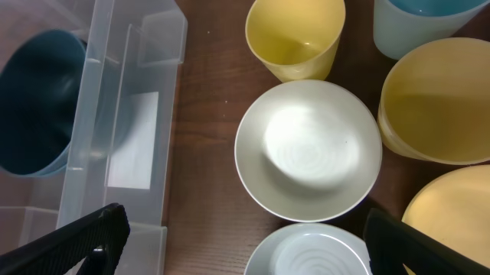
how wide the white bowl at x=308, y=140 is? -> 4.6 in
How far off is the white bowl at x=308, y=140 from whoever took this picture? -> 9.7 in
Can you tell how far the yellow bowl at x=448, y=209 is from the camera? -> 7.9 in
